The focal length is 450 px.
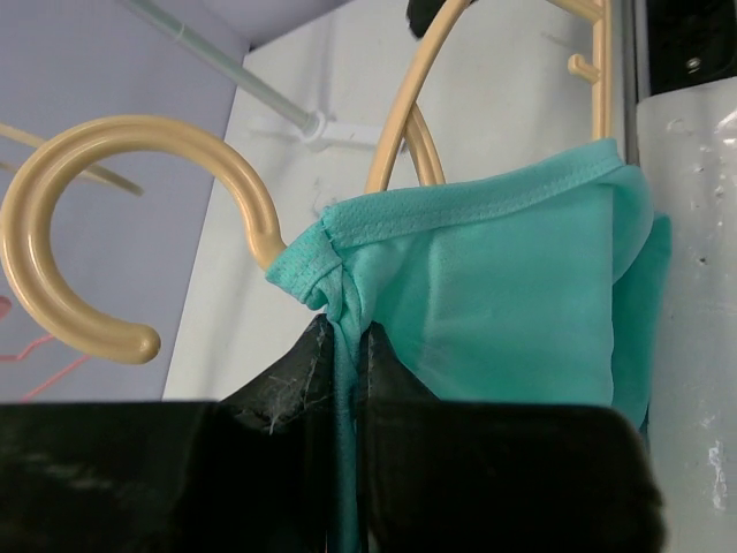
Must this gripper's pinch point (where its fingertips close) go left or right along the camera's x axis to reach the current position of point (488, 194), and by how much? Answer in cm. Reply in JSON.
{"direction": "right", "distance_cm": 4.8}

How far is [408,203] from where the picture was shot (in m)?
0.140

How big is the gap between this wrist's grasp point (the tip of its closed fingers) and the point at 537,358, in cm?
7.6

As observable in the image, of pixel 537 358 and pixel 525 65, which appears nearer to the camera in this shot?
pixel 537 358

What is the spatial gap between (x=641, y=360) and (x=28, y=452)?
409 mm

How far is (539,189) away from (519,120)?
0.400 m

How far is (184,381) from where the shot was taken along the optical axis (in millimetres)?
747

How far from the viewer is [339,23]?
0.782 metres

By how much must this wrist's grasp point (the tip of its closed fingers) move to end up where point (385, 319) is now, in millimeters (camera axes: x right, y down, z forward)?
(11, -4, -5)

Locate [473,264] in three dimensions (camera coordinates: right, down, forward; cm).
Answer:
(3.6, -0.6, 15.7)

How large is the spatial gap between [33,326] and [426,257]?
2.278ft

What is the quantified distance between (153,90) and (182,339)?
44.1cm

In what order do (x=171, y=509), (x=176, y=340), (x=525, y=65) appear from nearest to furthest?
(x=171, y=509)
(x=525, y=65)
(x=176, y=340)

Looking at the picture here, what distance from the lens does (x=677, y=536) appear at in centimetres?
33.9

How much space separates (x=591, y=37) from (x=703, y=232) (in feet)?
0.845

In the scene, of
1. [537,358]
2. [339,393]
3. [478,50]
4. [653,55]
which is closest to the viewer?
[339,393]

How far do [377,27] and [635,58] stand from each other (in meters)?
0.409

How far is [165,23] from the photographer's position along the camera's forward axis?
503 mm

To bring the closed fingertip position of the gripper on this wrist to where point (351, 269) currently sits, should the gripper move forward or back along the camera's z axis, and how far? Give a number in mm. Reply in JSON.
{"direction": "back", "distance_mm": 18}

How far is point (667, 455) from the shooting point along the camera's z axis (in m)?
0.355

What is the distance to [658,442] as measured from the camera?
0.361m

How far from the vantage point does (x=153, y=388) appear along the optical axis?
764 millimetres

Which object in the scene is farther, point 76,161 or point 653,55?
point 653,55

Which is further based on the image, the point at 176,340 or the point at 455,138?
the point at 176,340

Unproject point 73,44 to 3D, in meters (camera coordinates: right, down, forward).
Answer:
(-0.456, -0.365, 0.691)

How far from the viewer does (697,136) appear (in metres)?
0.406

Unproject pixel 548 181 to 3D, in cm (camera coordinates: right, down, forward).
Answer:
(6.8, -3.7, 17.0)
